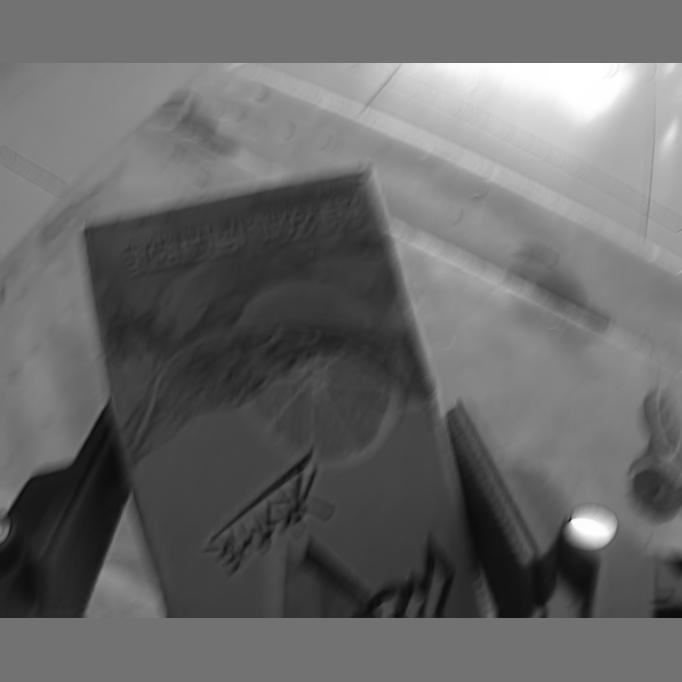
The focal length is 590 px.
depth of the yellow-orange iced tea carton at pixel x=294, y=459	9.7 centimetres.
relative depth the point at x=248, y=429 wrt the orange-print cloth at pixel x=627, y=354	-20.7 centimetres.
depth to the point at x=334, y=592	9.3 centimetres.
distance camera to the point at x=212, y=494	9.5 centimetres.
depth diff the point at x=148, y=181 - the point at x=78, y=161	-56.5 centimetres.
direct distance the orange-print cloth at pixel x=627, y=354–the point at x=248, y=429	27.3 centimetres.
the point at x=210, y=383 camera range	9.9 centimetres.
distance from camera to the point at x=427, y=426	10.2 centimetres.
